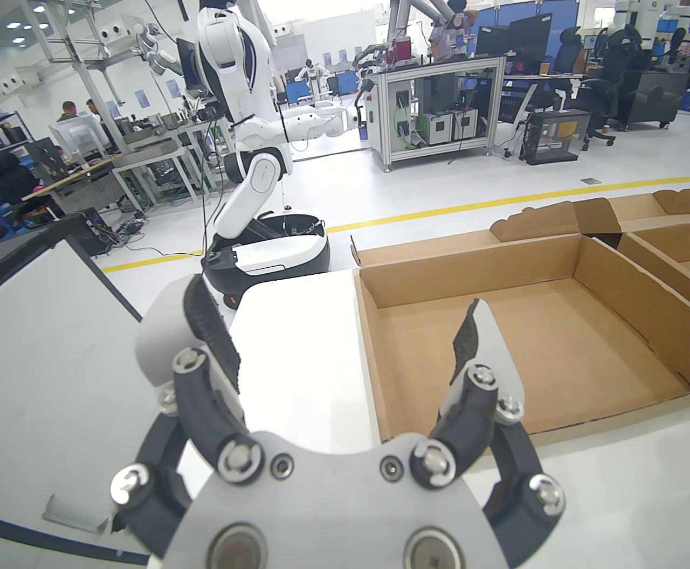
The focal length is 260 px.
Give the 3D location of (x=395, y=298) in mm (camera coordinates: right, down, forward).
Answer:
(85, 15, 375)

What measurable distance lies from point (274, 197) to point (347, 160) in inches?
48.19

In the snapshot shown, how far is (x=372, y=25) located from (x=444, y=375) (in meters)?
5.67

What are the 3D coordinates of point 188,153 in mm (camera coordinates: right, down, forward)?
(-1793, -1632, 3034)

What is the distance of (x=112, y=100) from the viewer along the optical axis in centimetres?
349.8

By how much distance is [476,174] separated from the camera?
2.44 m

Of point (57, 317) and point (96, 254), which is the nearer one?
point (57, 317)

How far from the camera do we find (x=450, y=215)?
1.96 m

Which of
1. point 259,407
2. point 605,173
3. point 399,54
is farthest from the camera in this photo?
point 399,54

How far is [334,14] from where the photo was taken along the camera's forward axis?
387.7 cm

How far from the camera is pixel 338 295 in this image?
16.71 inches

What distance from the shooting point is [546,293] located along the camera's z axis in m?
0.34

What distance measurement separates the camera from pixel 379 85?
7.993ft

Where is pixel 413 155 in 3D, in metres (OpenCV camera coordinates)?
(0.853, -1.459, 2.814)

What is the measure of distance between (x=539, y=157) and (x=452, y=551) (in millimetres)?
3365

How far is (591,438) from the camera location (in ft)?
0.69

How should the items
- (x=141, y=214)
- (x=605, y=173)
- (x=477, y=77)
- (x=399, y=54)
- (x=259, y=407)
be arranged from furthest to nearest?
1. (x=141, y=214)
2. (x=477, y=77)
3. (x=399, y=54)
4. (x=605, y=173)
5. (x=259, y=407)

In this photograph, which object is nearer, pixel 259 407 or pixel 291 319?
pixel 259 407

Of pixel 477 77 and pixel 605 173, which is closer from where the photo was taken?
pixel 605 173

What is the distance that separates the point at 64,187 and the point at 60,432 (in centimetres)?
366.3

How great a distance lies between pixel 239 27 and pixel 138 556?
4.577 ft

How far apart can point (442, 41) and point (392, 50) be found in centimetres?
68.4

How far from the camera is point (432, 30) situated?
2.76 metres
